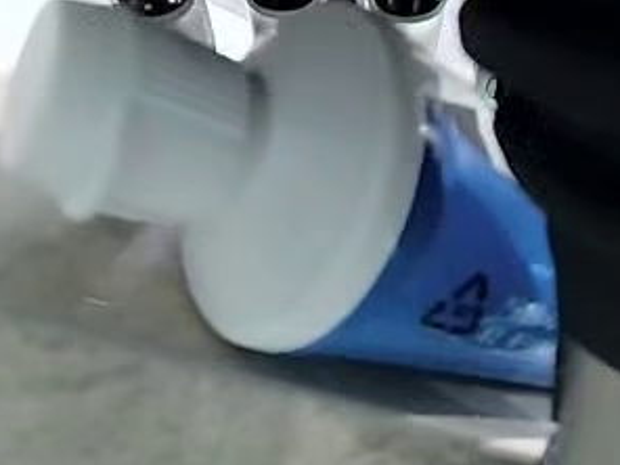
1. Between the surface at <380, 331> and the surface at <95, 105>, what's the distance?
Straight line: 5.2 centimeters.
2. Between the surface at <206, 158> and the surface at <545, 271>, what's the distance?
Straight line: 6.0 centimeters.
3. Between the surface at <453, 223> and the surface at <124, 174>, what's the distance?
Straight line: 4.8 centimeters.
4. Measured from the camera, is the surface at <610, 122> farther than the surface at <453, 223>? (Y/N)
N
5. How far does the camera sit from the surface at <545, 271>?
I'd estimate 10.8 centimeters.
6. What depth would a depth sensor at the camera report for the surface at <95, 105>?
Looks like 8.1 centimeters.
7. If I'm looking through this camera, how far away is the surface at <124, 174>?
Roughly 8.6 centimeters from the viewpoint.
